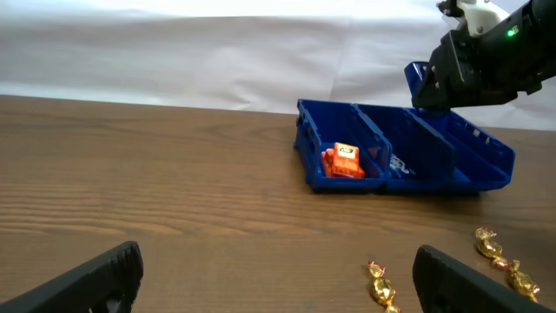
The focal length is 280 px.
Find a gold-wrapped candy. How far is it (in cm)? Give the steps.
Location: (383, 291)
Opposite edges: (371, 291), (392, 285)
Span in pixels = sqrt((392 - 371)^2 + (291 - 285)^2) = 22 px
Actual span ≈ 2.1 cm
Distance = focal length * actual span / span in pixels = 280 * 2.1 / 22 = 26.7 cm
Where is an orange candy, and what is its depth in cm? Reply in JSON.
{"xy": [339, 157], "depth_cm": 39.8}
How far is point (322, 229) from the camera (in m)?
0.343
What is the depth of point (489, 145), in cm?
43.3
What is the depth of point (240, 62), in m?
0.553
